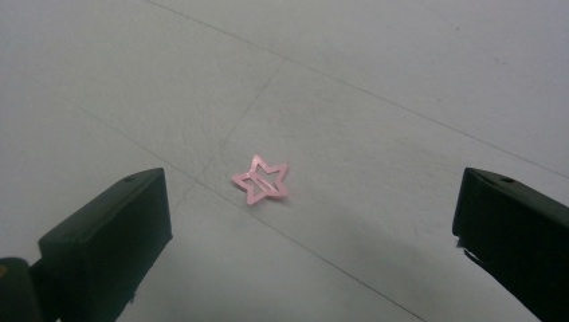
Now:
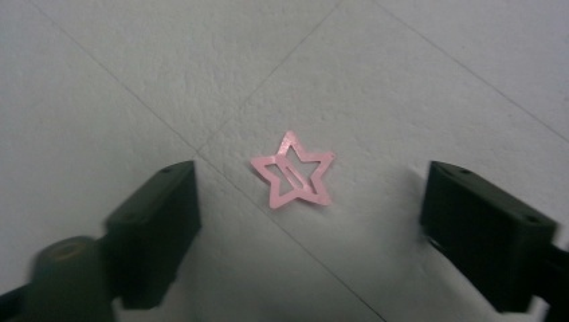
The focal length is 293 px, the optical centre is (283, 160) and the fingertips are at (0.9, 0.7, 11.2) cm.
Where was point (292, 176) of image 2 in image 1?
[262, 183]
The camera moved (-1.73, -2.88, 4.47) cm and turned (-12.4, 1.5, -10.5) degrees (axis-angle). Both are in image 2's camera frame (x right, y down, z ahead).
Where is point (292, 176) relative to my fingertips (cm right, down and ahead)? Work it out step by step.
Same point in image 1: (262, 183)
Lens distortion: small
Without the rotation = (262, 183) rotated by (12.4, -1.5, 10.5) degrees = (256, 115)
Shift in y = 115 - 176 = -61 px
Pixels from centre = 115 - 160 = -45 px
Depth = (focal length · move down - pixels from centre · move ahead) / shift = (293 · (-2.88) - (-45) · 4.47) / (-61) = (-843.84 - (-201.15)) / (-61) = -642.69 / (-61) = 10.5 cm
Right of the camera = (x - centre x) · depth / focal length = (292 - 283) · 10.5 / 293 = 0.3 cm
Down from the camera = (y - centre y) · depth / focal length = (176 - 160) · 10.5 / 293 = 0.6 cm
From the fingertips = (right, down, depth) - fingertips = (0.3, 0.6, 10.5) - (0.9, 0.7, 11.2) = (-0.6, -0.1, -0.7) cm
Between the fingers? yes
